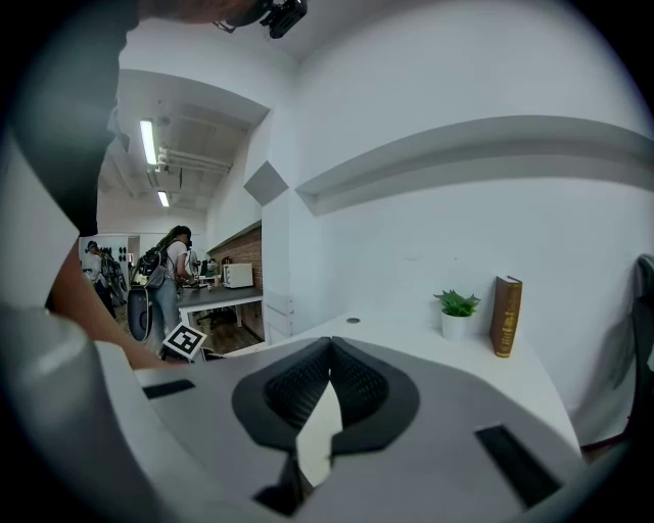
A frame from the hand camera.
When the point at [237, 185] and the point at [415, 136] are compared by camera distance, the farther is the point at [237, 185].
Along the optical axis, the point at [257, 237] is offset behind the point at [295, 226] by 77.3 centimeters.
In this image, the depth of the point at [427, 205] is roughly 55.7 centimeters.
The point at [264, 295] has a depth from the camera of 107.5 centimeters.
Measured in 3D, the distance from the point at [257, 237] to the point at [237, 185] is 97.6 centimeters.
Measured point to point, the point at [235, 155] and the point at [295, 226] are 258.5 centimeters apart.
